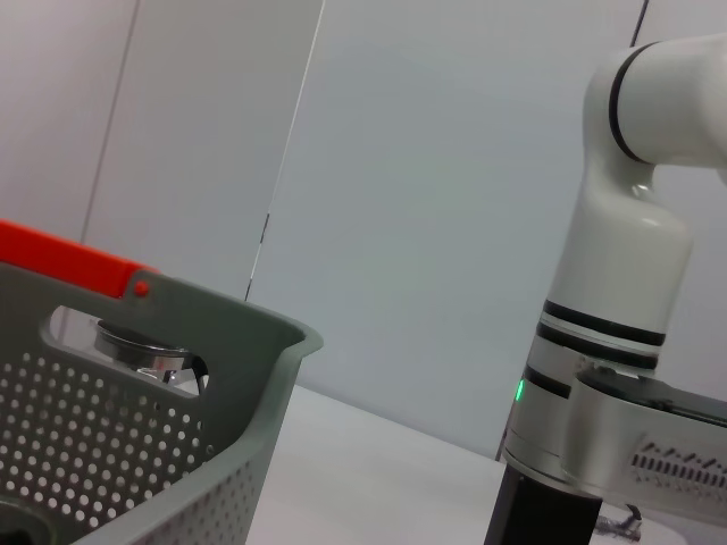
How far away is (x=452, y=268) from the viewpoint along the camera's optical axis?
85.9cm

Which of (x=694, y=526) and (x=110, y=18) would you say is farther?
(x=694, y=526)

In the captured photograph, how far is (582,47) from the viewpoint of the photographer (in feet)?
2.648

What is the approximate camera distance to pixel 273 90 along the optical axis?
35.79 inches

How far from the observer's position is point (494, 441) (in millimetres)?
846

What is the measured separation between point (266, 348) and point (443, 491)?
15.46 inches

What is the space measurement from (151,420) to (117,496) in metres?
0.050

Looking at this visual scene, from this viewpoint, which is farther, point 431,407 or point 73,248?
point 431,407

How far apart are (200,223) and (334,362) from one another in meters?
0.269

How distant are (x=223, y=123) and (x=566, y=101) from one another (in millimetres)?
428

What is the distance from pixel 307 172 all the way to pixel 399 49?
19.5cm

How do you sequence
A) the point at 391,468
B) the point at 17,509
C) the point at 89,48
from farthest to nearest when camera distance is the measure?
the point at 391,468 → the point at 89,48 → the point at 17,509

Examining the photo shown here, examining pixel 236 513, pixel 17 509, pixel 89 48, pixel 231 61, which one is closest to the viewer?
pixel 236 513

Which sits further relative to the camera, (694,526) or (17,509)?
(694,526)

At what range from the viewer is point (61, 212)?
0.612 meters

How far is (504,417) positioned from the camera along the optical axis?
0.842 meters

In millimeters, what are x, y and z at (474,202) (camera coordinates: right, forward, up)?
(145, 849, 92)

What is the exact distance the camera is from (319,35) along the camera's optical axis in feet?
2.985

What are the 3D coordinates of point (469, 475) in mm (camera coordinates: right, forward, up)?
(125, 767, -218)

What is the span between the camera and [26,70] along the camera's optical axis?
0.486 meters

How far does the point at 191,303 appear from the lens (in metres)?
0.396

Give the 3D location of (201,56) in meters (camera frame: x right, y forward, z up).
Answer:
(-0.182, 0.819, 0.261)

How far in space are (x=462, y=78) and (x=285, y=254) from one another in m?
0.321
